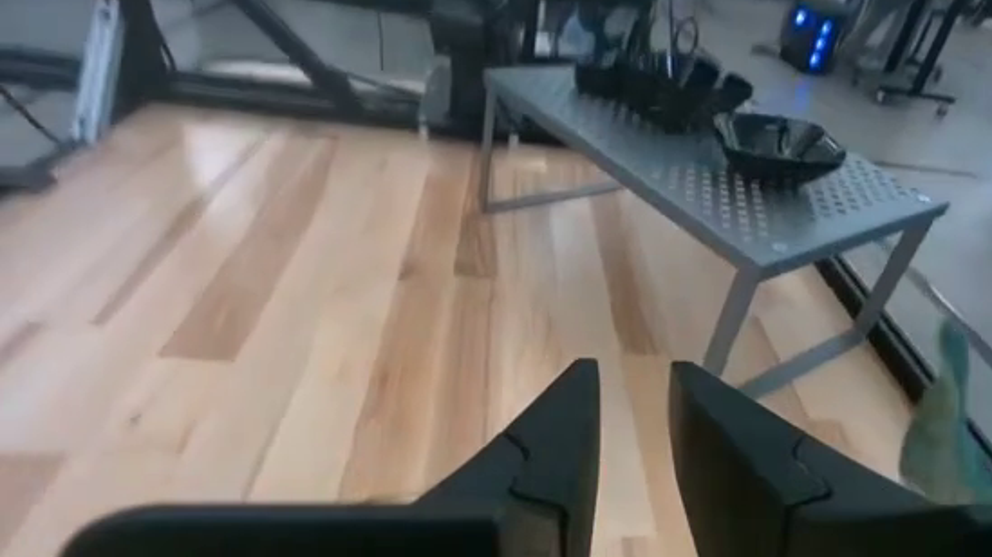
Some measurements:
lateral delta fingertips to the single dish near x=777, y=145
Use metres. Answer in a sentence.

Centering the tool tip on the single dish near x=777, y=145 calls for a sideways translation of 0.124 metres to the right.

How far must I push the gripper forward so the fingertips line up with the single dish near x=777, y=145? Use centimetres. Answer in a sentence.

The along-axis distance from the fingertips to the single dish near x=777, y=145 works out to 31.2 centimetres.

